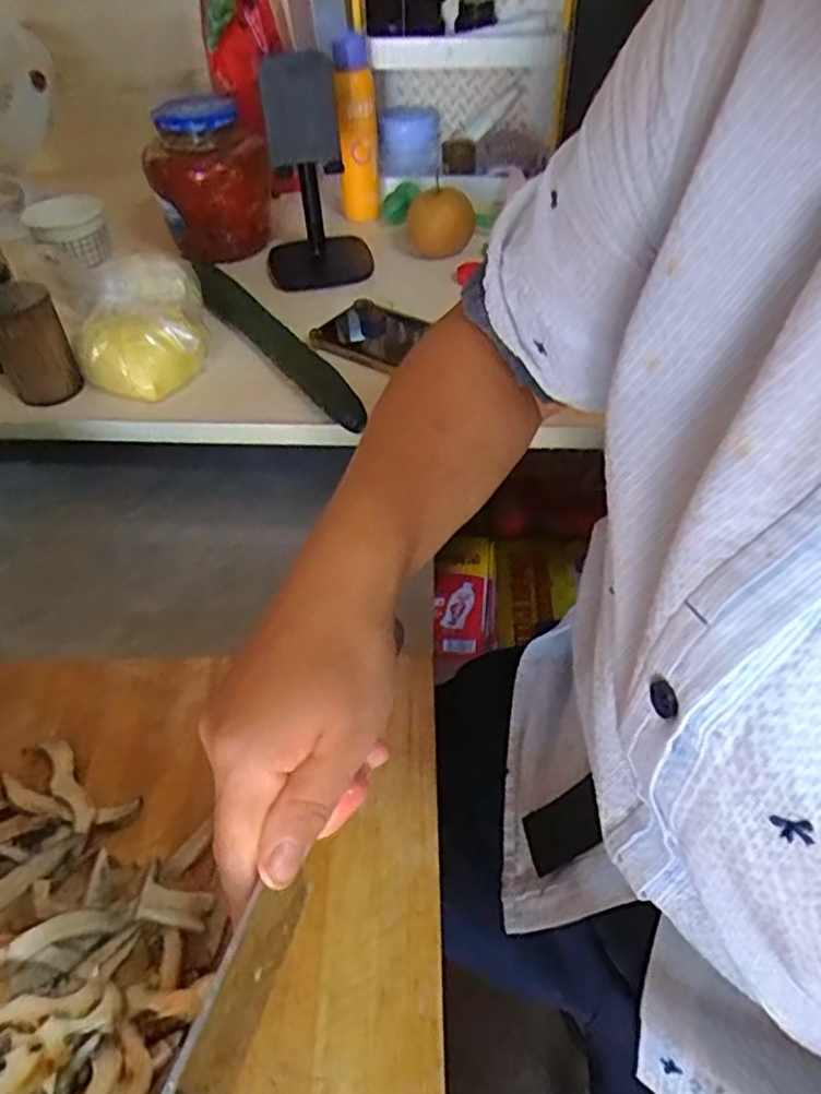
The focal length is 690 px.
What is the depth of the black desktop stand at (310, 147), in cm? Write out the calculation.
Opposite edges: (275, 55), (325, 289)
Real span ≈ 22.7 cm
Span in the image = √((325 − 275)² + (289 − 55)²) = 239 px
Depth = focal length × real span ÷ span in the image = 690 × 22.7 ÷ 239 = 65.5 cm
